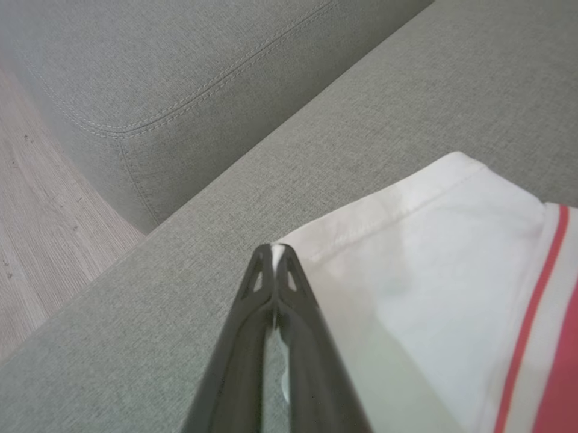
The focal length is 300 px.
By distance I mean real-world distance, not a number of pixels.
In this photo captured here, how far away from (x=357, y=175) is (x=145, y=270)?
0.136 metres

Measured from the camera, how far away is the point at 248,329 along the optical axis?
0.069m

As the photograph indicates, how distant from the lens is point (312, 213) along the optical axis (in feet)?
0.539

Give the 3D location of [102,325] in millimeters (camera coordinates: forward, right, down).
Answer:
(154, -104, 61)

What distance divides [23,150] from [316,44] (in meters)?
0.796

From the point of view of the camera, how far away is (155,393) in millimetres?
131

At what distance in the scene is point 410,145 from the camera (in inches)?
7.00

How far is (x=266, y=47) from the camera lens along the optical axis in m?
0.291

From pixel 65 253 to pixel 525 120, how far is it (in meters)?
0.730

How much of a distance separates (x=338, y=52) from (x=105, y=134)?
260 millimetres

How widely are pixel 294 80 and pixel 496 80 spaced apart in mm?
188

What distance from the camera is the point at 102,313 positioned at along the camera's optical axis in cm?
15.9

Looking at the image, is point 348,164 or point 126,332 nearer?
point 126,332

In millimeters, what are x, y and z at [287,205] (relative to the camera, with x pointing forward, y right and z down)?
(170, -1, -6)

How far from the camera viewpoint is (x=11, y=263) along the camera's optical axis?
57.0 cm

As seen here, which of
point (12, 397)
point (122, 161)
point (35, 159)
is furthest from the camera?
point (35, 159)

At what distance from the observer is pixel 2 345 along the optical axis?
0.499m

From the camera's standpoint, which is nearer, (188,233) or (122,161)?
(188,233)

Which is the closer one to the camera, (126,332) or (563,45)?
(126,332)

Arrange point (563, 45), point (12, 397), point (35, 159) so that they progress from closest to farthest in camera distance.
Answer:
1. point (12, 397)
2. point (563, 45)
3. point (35, 159)

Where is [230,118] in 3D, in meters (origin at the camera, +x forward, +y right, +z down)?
(0.292, -0.058, -0.097)

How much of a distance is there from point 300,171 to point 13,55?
1.364 feet

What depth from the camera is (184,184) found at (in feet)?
0.973
